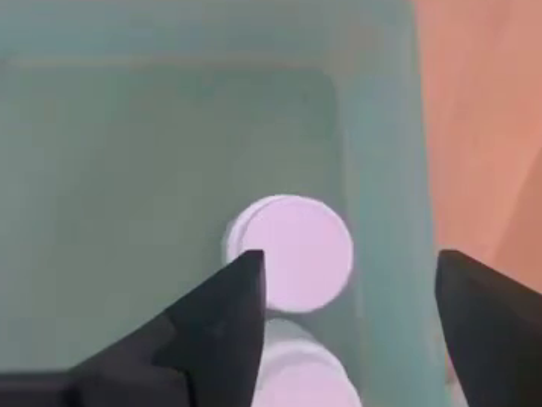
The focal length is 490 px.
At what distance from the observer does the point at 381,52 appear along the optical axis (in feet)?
0.701

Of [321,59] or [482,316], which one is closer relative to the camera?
[482,316]

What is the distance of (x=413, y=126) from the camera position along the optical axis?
23.2 cm

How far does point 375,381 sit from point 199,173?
125 mm

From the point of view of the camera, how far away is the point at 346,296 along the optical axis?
0.754 ft

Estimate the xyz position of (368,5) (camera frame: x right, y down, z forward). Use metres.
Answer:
(0.036, -0.074, 0.184)

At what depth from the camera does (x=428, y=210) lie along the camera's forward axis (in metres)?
0.234

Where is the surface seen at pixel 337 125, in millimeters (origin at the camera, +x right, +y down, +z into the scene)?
(32, -37, 235)

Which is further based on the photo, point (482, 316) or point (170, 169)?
point (170, 169)

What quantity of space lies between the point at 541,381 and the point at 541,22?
25.0 cm

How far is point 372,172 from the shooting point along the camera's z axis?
23.6 centimetres

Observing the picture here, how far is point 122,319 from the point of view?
0.706 ft

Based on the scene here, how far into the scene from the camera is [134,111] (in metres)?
0.223

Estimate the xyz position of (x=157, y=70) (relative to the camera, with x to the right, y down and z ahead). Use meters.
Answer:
(-0.051, -0.060, 0.225)

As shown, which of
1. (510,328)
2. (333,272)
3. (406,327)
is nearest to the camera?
(510,328)

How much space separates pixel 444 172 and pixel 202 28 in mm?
133

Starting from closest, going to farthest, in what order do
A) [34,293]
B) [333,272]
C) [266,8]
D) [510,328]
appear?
1. [510,328]
2. [333,272]
3. [266,8]
4. [34,293]

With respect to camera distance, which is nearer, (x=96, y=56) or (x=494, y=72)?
(x=96, y=56)

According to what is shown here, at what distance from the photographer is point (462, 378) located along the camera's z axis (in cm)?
9.1

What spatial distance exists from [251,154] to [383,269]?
0.270ft

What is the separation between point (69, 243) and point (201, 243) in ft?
0.181

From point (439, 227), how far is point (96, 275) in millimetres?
160

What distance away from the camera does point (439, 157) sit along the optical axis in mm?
242
